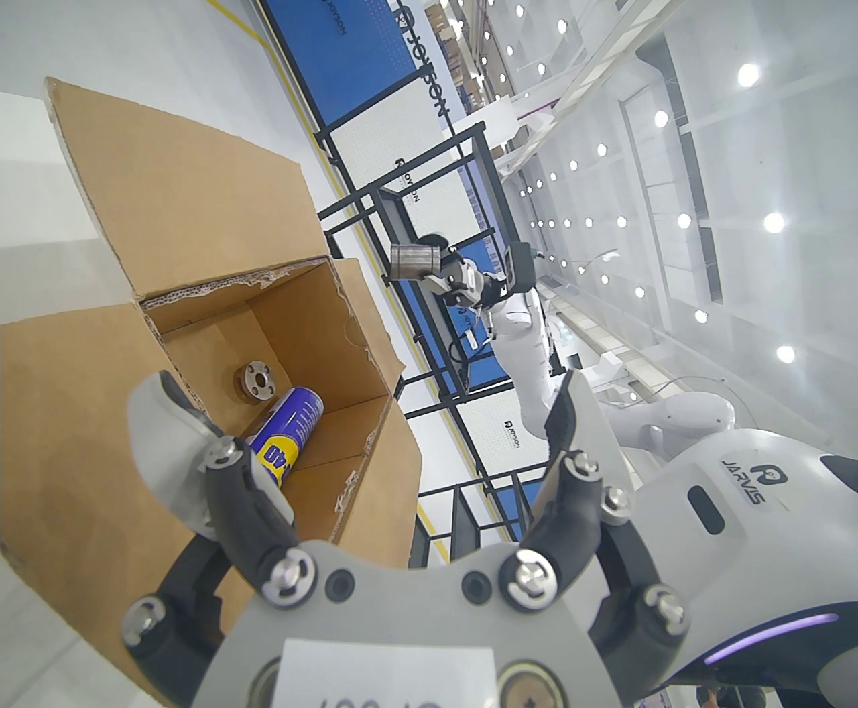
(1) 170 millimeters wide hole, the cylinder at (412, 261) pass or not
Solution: yes
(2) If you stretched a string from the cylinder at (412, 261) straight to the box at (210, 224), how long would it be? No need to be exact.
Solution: about 276 millimeters
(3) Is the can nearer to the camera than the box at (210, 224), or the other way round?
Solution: the box
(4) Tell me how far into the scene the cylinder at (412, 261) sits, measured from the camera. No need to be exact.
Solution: about 458 millimeters
